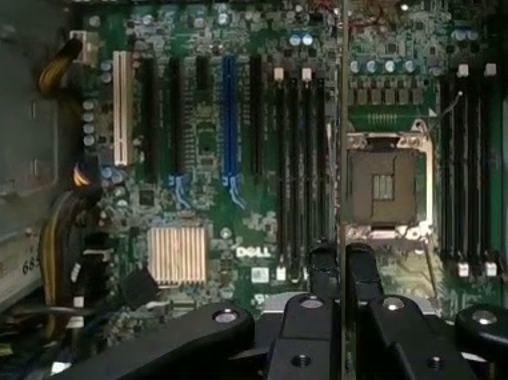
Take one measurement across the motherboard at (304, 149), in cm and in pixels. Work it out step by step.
Physical size ≈ 31.5 cm
Opposite edges: (80, 166), (500, 135)
Size in the image = √((500 − 80)² + (166 − 135)²) = 421 px
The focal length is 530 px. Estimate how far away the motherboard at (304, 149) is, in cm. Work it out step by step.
Depth = focal length × physical size / size in the image = 530 × 31.5 / 421 = 39.7 cm
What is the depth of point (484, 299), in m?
0.400
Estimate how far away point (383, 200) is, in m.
0.400
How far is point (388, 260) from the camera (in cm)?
40.2
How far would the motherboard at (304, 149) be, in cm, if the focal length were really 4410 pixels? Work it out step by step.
Depth = focal length × physical size / size in the image = 4410 × 31.5 / 421 = 330.0 cm
